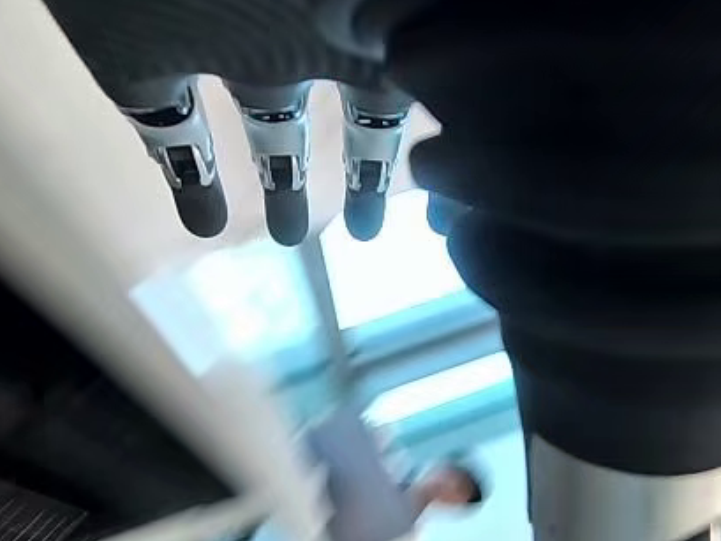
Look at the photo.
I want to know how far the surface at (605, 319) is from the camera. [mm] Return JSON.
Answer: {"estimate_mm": 58}
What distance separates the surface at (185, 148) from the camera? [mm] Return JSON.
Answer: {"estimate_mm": 136}
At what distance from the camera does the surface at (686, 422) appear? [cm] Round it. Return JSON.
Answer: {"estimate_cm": 6}
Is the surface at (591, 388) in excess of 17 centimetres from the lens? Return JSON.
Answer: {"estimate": false}
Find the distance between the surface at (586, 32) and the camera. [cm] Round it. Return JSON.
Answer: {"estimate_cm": 4}
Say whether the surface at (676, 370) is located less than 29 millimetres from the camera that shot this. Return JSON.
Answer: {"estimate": false}
